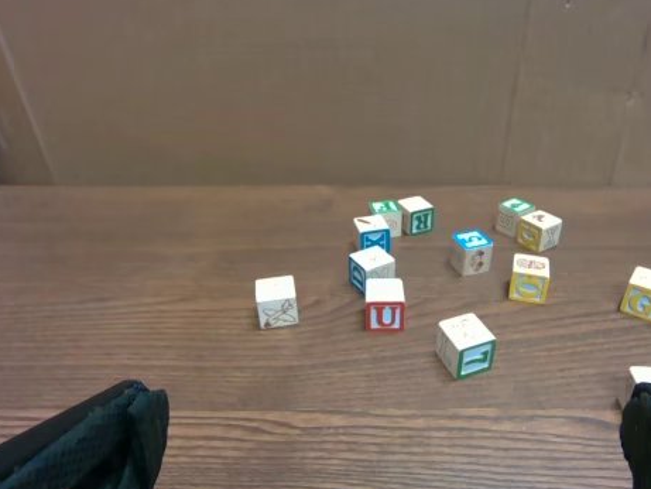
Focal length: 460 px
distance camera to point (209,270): 457 mm
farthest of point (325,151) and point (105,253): point (325,151)
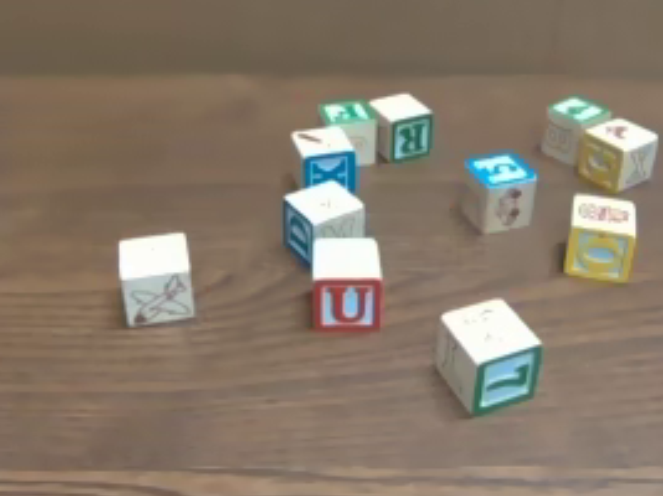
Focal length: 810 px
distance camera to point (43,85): 603 mm
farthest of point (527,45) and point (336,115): point (527,45)
